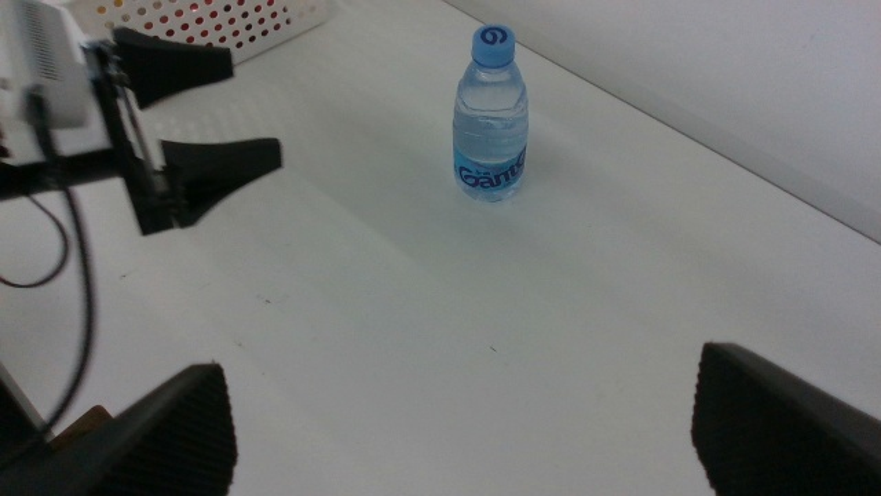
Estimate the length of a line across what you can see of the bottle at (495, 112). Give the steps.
Physical size ≈ 6.1 cm
Edges: (454, 112), (527, 112)
Size in the image = 527 − 454 = 73 px
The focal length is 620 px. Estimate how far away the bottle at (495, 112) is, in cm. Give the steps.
Depth = focal length × physical size / size in the image = 620 × 6.1 / 73 = 51.8 cm
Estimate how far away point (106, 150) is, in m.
0.336
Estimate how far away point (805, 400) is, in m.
0.095
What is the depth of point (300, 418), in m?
0.474
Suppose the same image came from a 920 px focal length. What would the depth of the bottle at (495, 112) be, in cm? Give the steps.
Depth = focal length × physical size / size in the image = 920 × 6.1 / 73 = 76.9 cm
